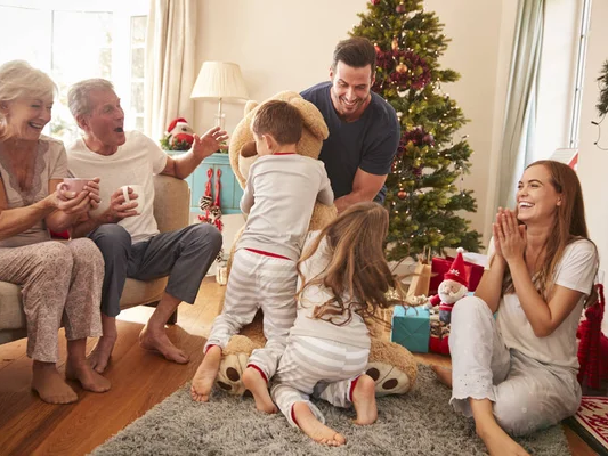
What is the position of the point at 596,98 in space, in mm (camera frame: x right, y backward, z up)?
(1293, -2486, 573)

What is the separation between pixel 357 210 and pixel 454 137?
2.90m

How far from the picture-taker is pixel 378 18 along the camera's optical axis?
357 centimetres

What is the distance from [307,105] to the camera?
2.08 metres

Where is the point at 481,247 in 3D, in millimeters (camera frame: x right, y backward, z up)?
(1208, -3823, -136)

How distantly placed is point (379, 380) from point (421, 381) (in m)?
0.29

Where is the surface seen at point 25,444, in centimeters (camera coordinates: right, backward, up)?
(-73, -149, -56)

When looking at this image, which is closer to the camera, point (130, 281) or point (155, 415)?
point (155, 415)

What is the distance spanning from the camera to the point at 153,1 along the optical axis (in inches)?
175

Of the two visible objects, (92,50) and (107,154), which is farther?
(92,50)

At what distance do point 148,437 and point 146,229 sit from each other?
1026 mm

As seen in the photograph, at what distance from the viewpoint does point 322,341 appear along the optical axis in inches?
65.0

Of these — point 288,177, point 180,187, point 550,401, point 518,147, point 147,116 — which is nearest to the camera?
point 550,401

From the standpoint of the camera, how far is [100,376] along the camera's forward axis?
193 centimetres

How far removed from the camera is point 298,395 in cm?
165

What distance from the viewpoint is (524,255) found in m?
1.81

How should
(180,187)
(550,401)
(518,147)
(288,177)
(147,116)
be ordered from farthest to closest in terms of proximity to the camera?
(147,116) → (518,147) → (180,187) → (288,177) → (550,401)

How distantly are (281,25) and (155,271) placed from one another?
2870mm

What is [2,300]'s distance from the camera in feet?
5.49

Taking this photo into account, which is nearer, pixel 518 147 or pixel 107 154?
pixel 107 154

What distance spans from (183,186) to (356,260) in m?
1.14

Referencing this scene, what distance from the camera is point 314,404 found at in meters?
1.77

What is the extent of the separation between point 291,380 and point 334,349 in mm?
171
